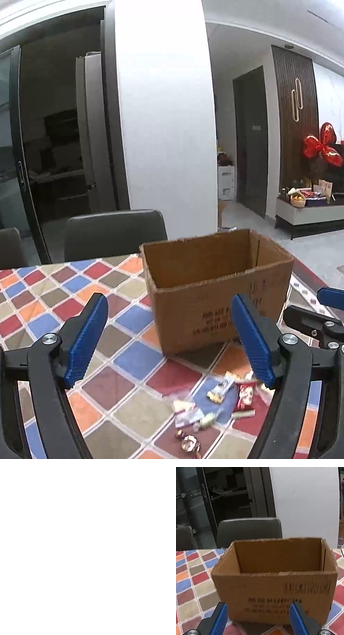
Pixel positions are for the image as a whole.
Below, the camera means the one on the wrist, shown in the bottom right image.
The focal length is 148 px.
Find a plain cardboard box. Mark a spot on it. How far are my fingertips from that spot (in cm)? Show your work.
Where the fingertips would meet: pixel (260, 605), depth ≈ 12.9 cm
Plain cardboard box: pixel (275, 582), depth ≈ 24.2 cm
Forward = object depth - fingertip depth = 24.2 - 12.9 = 11.3 cm
Right of the fingertips ≈ 2.6 cm
Down from the fingertips ≈ -0.8 cm
Distance = √(forward² + right² + down²) = √(11.3² + 2.6² + (-0.8)²) = 11.6 cm
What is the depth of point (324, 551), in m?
0.307
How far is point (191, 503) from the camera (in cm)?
153.9
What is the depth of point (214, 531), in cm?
167.1
